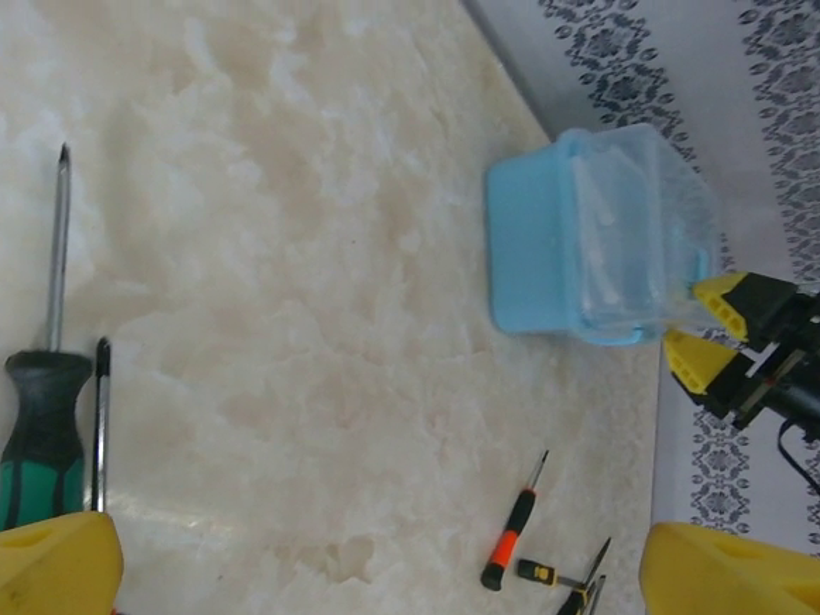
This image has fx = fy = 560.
Seen in this image, does the green-handled screwdriver at (x=43, y=452) lie right or left of the gripper?

left

Is moving the gripper left a move toward the thin screwdriver at (x=491, y=577)? (Y/N)

N

As the frame is displayed, does the thin screwdriver at (x=491, y=577) sit down or up from the green-handled screwdriver at (x=43, y=452)?

down

If we drive the gripper forward 90 millimetres, do the fingertips stop short of the point where they'd be even with the thin screwdriver at (x=491, y=577)? (Y/N)

Y

Is the green-handled screwdriver at (x=43, y=452) farther from the camera than the thin screwdriver at (x=491, y=577)? Answer farther if so, closer if not.

closer

